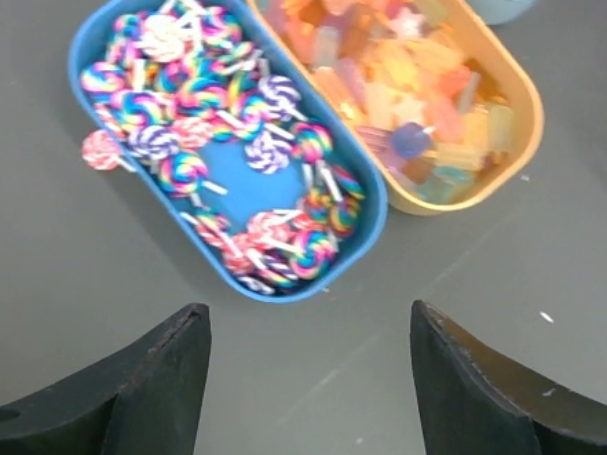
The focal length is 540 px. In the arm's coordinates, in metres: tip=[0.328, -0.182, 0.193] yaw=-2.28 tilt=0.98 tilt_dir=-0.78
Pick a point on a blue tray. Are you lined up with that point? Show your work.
Blue tray: pixel (252, 192)
Spot straight below the gripper: (284, 311)
Error right in the picture ≈ -0.019 m
Error up in the picture ≈ 0.071 m
Picture right, in the arm's axes = (cos(yaw), sin(yaw)) = (cos(-2.28), sin(-2.28)) = (-0.651, -0.759)
Picture up, in the arm's axes = (-sin(yaw), cos(yaw)) = (0.759, -0.651)
Move = error right × picture right + error up × picture up = -0.019 × (-0.651, -0.759) + 0.071 × (0.759, -0.651) = (0.066, -0.032) m
Target = tip + move = (0.328, -0.182) + (0.066, -0.032) = (0.394, -0.214) m
Length of the move = √(0.066² + (-0.032)²) = 0.073 m
Lined up (within 0.02 m)? 0.073 ≥ 0.02, so no
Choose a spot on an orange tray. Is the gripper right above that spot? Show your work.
Orange tray: pixel (482, 46)
Spot straight below the gripper: (284, 311)
Error right in the picture ≈ 0.115 m
Error up in the picture ≈ 0.153 m
Picture right, in the arm's axes = (cos(yaw), sin(yaw)) = (cos(-2.28), sin(-2.28)) = (-0.651, -0.759)
Picture up, in the arm's axes = (-sin(yaw), cos(yaw)) = (0.759, -0.651)
Move = error right × picture right + error up × picture up = 0.115 × (-0.651, -0.759) + 0.153 × (0.759, -0.651) = (0.041, -0.187) m
Target = tip + move = (0.328, -0.182) + (0.041, -0.187) = (0.369, -0.369) m
Length of the move = √(0.041² + (-0.187)²) = 0.191 m
Lined up (within 0.02 m)? 0.191 ≥ 0.02, so no
